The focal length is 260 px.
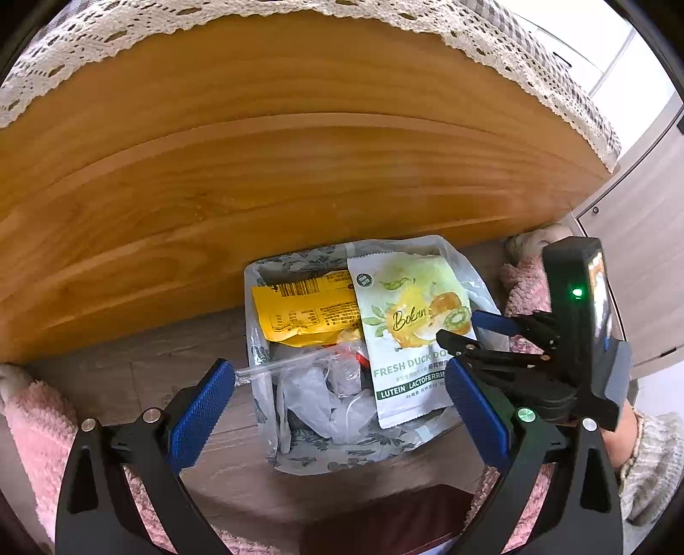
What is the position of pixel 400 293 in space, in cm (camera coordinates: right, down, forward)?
(5.9, 0.6, 24.2)

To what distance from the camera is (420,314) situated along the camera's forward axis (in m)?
0.242

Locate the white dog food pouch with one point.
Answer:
(406, 341)

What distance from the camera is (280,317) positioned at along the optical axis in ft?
0.717

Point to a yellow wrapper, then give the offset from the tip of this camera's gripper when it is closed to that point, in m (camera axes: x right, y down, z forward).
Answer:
(299,311), offset (-0.033, -0.014, 0.094)

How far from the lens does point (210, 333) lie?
0.360 m

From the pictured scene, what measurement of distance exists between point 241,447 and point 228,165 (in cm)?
36.3

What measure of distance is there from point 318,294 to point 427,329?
0.108 metres

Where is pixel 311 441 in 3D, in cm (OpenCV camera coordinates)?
(-2.9, 16.7, 25.0)

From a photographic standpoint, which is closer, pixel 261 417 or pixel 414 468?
pixel 261 417

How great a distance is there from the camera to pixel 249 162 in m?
0.157

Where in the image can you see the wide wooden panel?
[299,170]

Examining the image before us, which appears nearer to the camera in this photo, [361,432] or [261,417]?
[261,417]

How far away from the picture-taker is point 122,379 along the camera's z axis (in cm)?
29.7

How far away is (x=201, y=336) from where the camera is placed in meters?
0.355

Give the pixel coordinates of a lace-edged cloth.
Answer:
(128, 30)

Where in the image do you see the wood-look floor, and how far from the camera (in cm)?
(179,358), 33.7 cm

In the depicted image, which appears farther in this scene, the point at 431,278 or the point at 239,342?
the point at 239,342

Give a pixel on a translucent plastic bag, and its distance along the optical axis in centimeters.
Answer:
[462, 265], 25.5 centimeters

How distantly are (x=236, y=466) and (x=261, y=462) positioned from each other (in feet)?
0.132

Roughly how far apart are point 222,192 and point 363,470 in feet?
1.370

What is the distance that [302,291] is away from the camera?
0.760 ft

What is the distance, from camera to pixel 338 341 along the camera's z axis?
233mm
